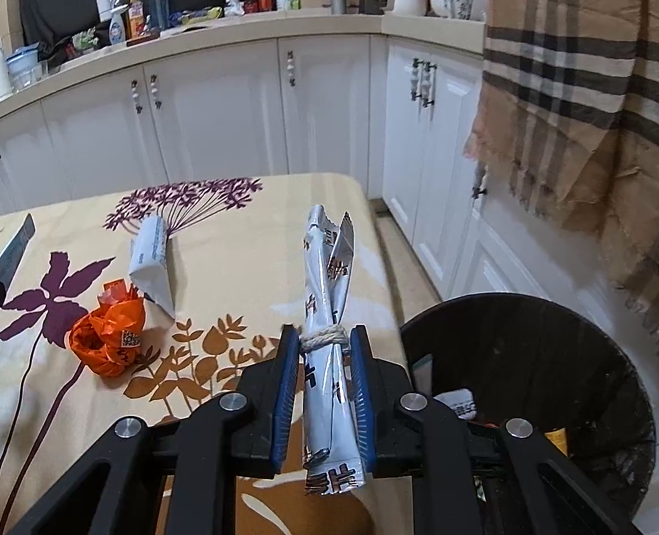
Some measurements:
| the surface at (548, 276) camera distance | 485mm |
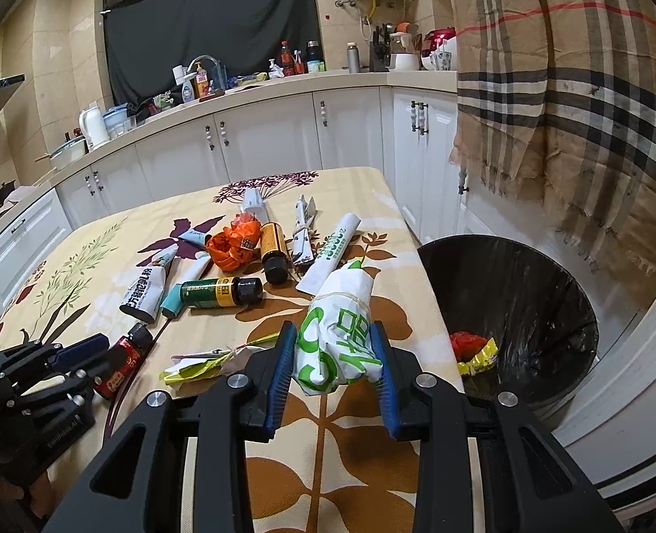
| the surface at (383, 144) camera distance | 1175mm |
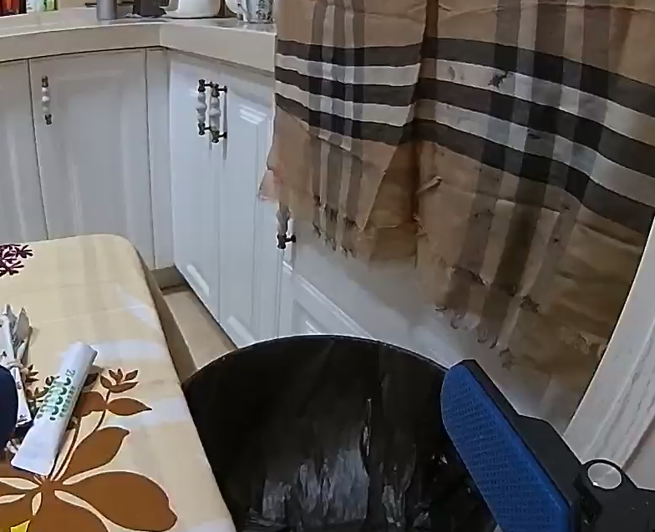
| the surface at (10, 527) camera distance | 194mm |
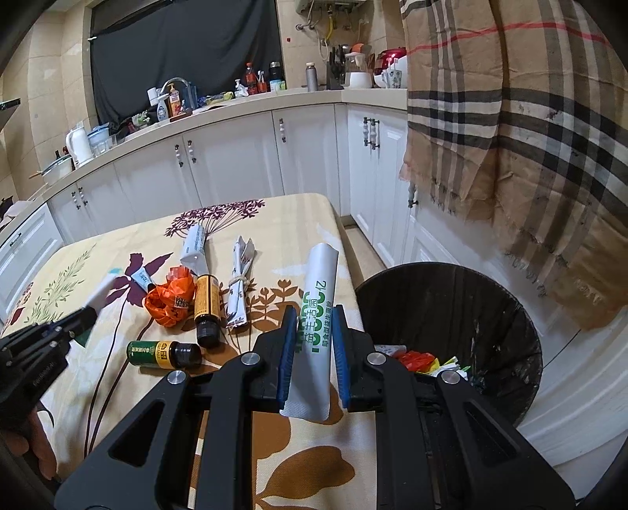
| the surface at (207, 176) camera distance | 1068mm |
